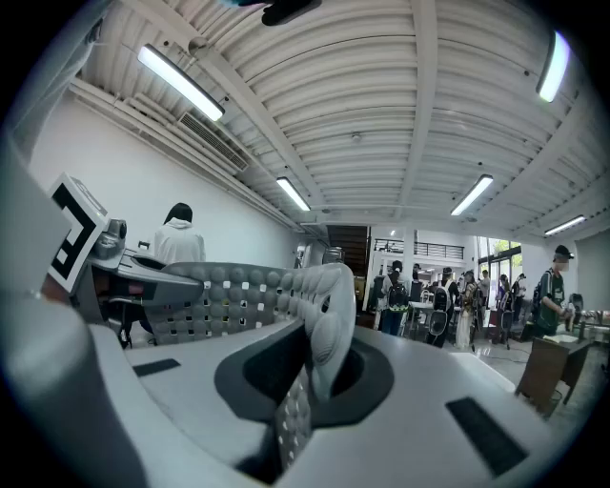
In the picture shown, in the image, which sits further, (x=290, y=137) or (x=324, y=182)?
(x=324, y=182)

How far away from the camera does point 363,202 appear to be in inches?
120.47

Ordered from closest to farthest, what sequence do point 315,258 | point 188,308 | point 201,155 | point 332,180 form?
point 188,308 → point 201,155 → point 332,180 → point 315,258

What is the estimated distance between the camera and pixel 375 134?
1414 mm

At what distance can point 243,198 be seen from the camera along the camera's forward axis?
283.9cm

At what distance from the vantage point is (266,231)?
12.294 feet

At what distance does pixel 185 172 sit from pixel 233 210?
117.0 centimetres

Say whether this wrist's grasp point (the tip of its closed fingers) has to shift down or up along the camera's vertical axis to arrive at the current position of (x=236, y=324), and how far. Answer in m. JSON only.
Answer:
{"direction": "down", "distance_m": 0.056}

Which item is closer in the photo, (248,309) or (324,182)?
(248,309)

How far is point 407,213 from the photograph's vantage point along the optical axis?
3.068 m

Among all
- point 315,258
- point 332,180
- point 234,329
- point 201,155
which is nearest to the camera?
point 234,329

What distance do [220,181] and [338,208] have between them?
277.3 cm

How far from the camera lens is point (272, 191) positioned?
122.69 inches

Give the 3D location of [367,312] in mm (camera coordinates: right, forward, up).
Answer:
(1527, 3359, -1669)

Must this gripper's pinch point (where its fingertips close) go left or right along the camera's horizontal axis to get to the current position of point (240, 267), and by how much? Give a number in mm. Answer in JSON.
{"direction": "left", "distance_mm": 84}

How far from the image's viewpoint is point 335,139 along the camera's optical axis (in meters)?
1.623

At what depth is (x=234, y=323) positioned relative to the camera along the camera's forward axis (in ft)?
0.575

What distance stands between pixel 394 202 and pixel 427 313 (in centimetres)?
249.2

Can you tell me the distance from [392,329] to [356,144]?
3.094m

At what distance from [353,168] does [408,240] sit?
7.516 feet

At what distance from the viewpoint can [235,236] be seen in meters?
2.911

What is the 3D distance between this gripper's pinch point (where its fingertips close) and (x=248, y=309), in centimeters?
11.1

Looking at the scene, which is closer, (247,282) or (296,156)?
(247,282)

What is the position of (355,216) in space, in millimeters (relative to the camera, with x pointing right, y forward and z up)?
(1256, 3683, 809)

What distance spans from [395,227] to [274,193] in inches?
123.31

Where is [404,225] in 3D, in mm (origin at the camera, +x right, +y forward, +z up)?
(2413, 3178, 545)

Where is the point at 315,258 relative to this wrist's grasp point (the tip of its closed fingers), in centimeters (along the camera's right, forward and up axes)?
(32.3, 548.1, -40.2)
